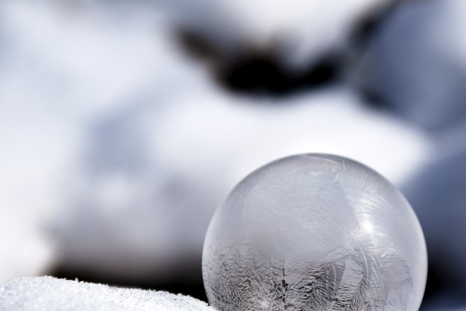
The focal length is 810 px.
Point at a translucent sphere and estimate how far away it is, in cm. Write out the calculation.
Location: (316, 255)
Endpoints: (207, 233), (425, 277)
Size in the image = sqrt((425 - 207)^2 + (277 - 233)^2) = 222 px
True size: about 4.4 cm
Depth = focal length * true size / size in the image = 810 * 4.4 / 222 = 16.1 cm
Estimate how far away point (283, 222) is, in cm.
15.8
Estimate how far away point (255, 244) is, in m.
0.16
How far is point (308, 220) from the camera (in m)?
0.16
